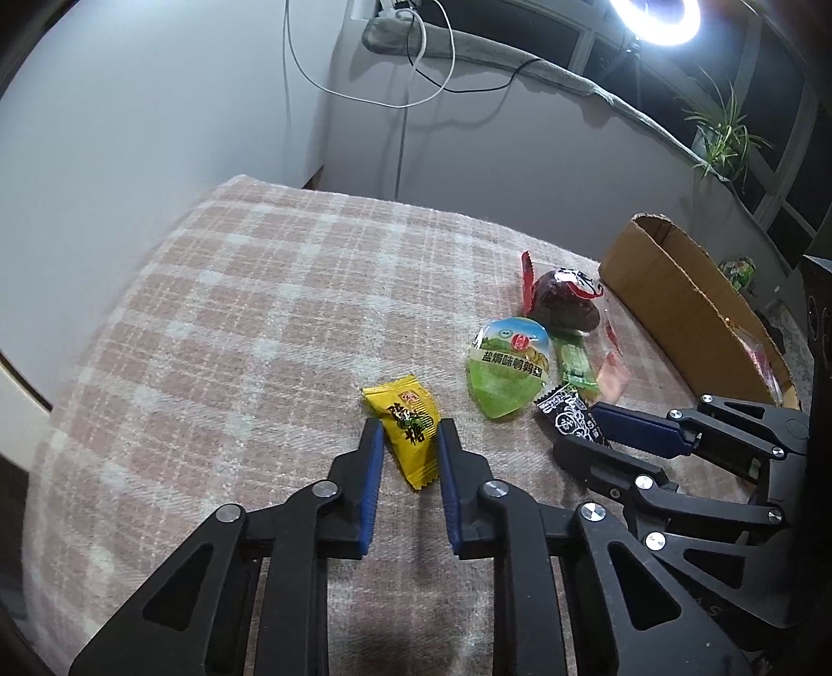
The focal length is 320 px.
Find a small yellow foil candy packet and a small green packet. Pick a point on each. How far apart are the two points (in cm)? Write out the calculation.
Small yellow foil candy packet: pixel (405, 407), depth: about 12.3 cm
Small green packet: pixel (509, 358), depth: about 14.3 cm
Offset in the image plane: about 5.1 cm
Depth offset = 14.3 - 12.3 = 2.0 cm
Straight-line distance = sqrt(offset in the image plane^2 + depth offset^2) = sqrt(5.1^2 + 2.0^2) = 5.5 cm
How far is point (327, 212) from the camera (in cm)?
21.0
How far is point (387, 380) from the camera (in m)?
0.140
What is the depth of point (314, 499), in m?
0.072
